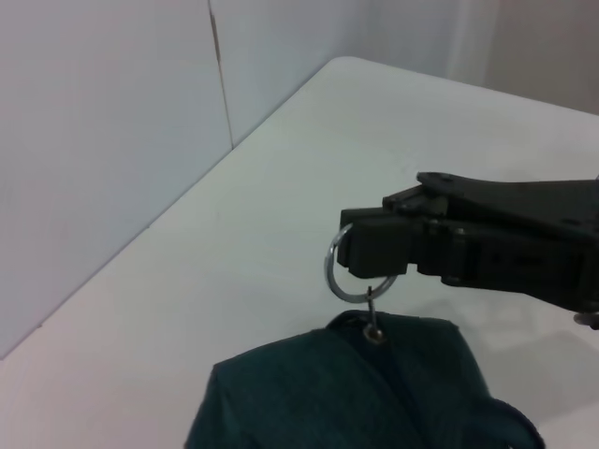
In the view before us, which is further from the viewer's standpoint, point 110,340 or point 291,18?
point 291,18

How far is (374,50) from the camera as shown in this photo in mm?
838

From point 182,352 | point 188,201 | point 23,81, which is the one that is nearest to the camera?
point 23,81

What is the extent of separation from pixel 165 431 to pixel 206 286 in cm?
12.9

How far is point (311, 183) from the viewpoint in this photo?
1.921 ft

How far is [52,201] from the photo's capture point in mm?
429

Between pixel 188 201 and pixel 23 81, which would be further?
pixel 188 201

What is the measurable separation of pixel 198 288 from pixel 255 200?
4.59 inches

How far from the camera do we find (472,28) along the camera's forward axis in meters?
1.111

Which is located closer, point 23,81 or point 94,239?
point 23,81

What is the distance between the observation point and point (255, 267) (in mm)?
511

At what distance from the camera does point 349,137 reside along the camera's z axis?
2.087 ft

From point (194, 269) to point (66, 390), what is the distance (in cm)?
14.0

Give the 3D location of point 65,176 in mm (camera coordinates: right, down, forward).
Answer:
(-170, -38, 430)

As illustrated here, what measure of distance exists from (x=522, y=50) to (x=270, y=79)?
662 millimetres

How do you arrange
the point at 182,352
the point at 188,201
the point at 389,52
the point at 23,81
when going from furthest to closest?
the point at 389,52, the point at 188,201, the point at 182,352, the point at 23,81

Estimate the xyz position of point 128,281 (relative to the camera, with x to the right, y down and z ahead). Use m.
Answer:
(-0.143, 0.047, 0.498)

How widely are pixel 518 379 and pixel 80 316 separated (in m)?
0.346

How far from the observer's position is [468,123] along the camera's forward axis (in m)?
0.648

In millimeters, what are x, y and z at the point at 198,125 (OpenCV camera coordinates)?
(-91, -97, 548)

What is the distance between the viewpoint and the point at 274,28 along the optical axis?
1.943 feet

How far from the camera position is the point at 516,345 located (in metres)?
0.443

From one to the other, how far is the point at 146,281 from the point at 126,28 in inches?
8.19
